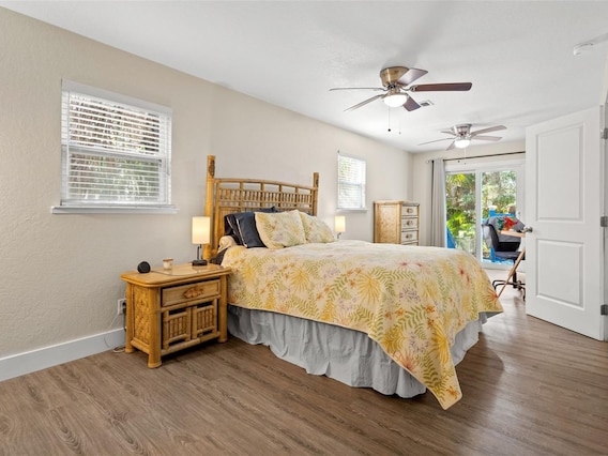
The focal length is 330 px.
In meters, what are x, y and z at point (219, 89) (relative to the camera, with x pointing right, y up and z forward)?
(-0.90, 1.50, 3.61)

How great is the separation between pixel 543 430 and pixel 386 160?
5385 mm

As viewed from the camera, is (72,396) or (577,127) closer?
(72,396)

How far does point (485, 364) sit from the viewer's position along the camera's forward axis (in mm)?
2412

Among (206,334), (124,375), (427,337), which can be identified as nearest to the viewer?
(427,337)

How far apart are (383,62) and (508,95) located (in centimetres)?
183

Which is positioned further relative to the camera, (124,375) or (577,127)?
(577,127)

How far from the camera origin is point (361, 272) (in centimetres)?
224

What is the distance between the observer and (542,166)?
11.1 ft

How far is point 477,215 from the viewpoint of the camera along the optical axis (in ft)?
21.9

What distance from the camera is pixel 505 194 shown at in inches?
251

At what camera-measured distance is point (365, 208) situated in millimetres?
5823

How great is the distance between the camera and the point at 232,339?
2999 millimetres

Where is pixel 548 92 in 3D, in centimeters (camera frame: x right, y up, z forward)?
(277, 153, 361)

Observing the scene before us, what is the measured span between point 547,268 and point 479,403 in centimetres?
215

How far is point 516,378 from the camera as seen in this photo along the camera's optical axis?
2.20 metres

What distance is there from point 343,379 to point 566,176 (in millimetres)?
2907

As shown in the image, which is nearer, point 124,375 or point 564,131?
point 124,375

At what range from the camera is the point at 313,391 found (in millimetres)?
2099

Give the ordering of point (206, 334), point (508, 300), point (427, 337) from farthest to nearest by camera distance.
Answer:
point (508, 300) → point (206, 334) → point (427, 337)

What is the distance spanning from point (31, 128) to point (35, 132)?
0.10ft

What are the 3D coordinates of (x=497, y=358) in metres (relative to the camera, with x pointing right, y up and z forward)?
(1.52, -1.02, 2.52)

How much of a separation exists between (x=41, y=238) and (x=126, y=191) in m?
0.71
